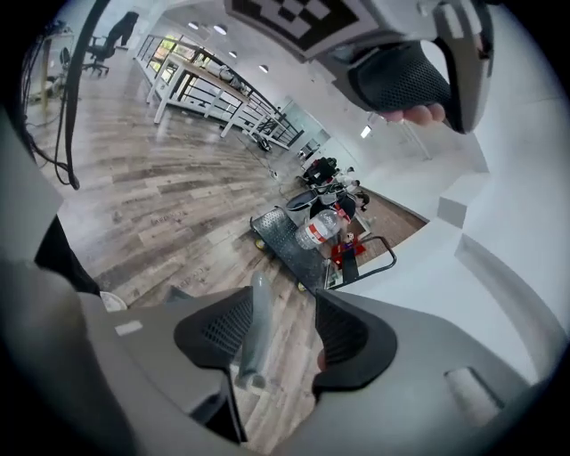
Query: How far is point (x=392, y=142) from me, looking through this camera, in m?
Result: 15.72 m
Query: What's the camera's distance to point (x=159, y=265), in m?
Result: 2.55 m
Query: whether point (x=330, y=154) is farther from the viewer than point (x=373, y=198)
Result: yes
